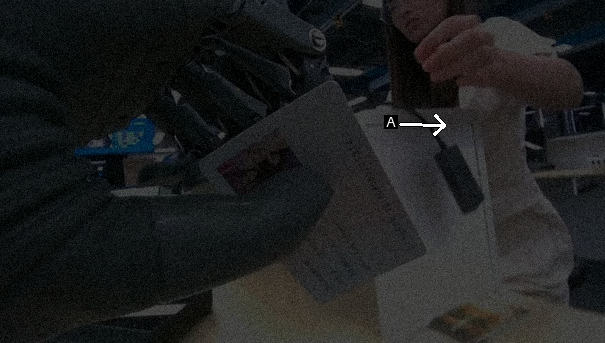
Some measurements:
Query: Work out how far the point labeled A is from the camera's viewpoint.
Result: around 376mm
